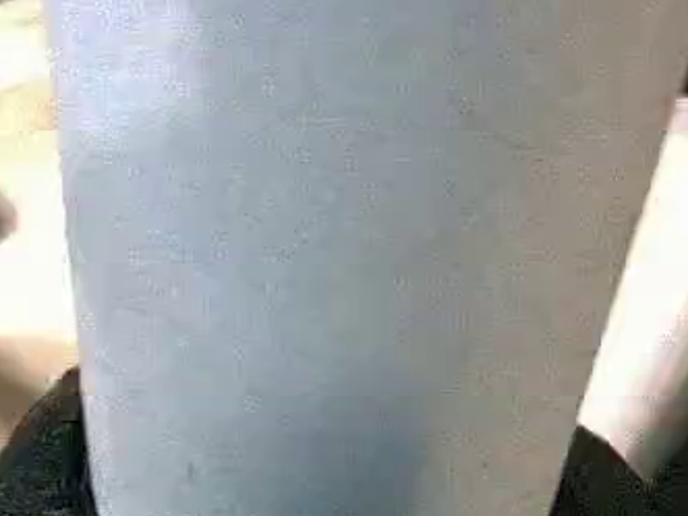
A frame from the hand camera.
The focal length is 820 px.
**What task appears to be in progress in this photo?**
Handling or approaching an object

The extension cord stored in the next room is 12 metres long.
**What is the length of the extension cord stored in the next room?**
The extension cord is 12 metres long.

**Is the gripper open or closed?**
The gripper appears to be open, with its dark parts set apart at the two lower corners.

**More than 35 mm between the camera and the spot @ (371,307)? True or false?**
True

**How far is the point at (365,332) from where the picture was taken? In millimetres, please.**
55 mm

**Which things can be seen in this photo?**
A large, smooth, pale grey tapered surface, dark parts at both lower corners, and a bright, blurred background are in view.

